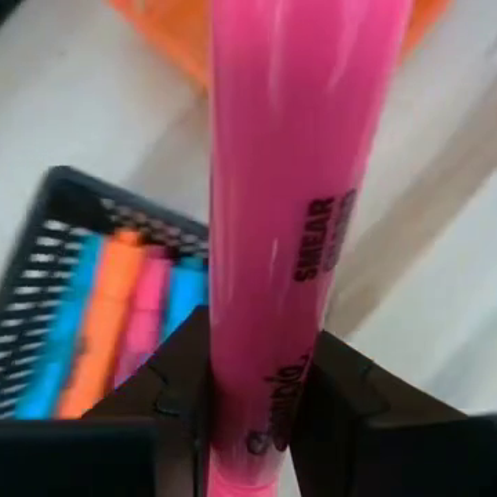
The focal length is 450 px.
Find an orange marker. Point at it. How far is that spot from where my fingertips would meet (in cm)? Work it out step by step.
Where the fingertips would meet: at (247, 331), depth ≈ 11.0 cm
Orange marker: at (109, 304), depth ≈ 18.8 cm
Ahead = object depth − fingertip depth = 18.8 − 11.0 = 7.8 cm
Right of the fingertips ≈ -5.0 cm
Down from the fingertips ≈ 0.3 cm
Distance = √(ahead² + right² + down²) = √(7.8² + (-5.0)² + 0.3²) = 9.3 cm
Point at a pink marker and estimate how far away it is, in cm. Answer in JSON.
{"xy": [305, 53], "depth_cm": 4.2}
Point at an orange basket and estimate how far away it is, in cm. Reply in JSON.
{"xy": [170, 21], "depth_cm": 16.7}
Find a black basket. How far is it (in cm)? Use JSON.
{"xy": [82, 206], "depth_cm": 17.8}
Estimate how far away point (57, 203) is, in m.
0.17
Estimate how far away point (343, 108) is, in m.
0.04
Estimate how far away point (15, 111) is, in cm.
21.5
